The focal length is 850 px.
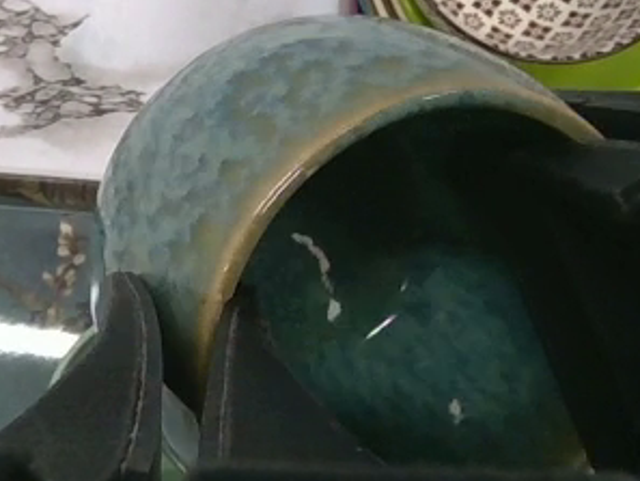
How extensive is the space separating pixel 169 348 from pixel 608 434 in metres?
0.080

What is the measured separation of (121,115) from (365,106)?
0.954 feet

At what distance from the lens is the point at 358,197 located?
0.182 meters

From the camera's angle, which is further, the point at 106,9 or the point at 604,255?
the point at 106,9

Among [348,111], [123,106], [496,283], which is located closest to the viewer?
[348,111]

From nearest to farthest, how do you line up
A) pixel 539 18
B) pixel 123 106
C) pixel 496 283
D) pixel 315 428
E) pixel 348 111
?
pixel 315 428 → pixel 348 111 → pixel 496 283 → pixel 539 18 → pixel 123 106

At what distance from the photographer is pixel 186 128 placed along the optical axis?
5.85 inches

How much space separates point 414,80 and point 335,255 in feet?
0.183

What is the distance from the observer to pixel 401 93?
13.3cm

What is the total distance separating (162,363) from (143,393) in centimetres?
1.0

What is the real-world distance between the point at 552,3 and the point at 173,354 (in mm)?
305

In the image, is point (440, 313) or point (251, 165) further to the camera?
point (440, 313)

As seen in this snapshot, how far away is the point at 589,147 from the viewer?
146mm

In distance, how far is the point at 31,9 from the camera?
39.9cm

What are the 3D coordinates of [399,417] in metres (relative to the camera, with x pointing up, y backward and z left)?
(-0.036, -0.176, -0.016)

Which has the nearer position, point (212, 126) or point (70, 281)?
point (212, 126)

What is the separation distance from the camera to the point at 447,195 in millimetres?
179

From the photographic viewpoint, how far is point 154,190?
148 millimetres

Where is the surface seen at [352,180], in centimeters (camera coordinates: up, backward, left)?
(1.3, -18.2, -0.7)

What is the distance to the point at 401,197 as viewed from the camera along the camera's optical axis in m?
0.182

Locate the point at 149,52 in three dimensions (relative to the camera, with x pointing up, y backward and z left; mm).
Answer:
(93, -408, 84)

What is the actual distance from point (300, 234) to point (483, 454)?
0.057 metres

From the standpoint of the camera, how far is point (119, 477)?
0.232 ft
